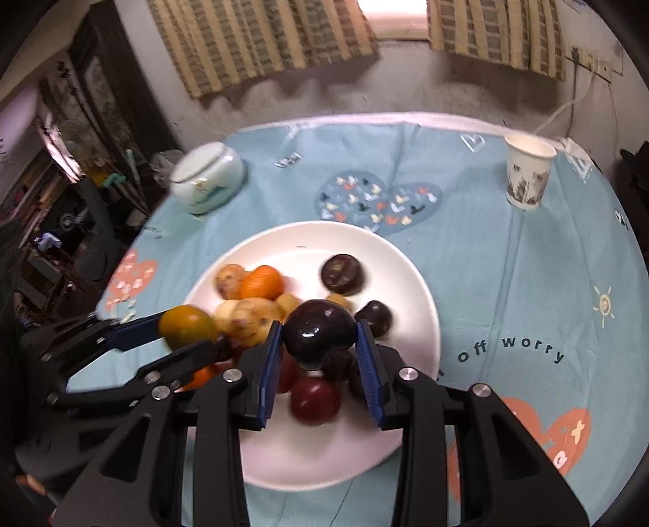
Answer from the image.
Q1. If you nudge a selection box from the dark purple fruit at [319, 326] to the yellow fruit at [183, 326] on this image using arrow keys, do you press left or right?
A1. left

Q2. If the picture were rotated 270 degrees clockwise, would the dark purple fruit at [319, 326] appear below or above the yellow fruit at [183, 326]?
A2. above

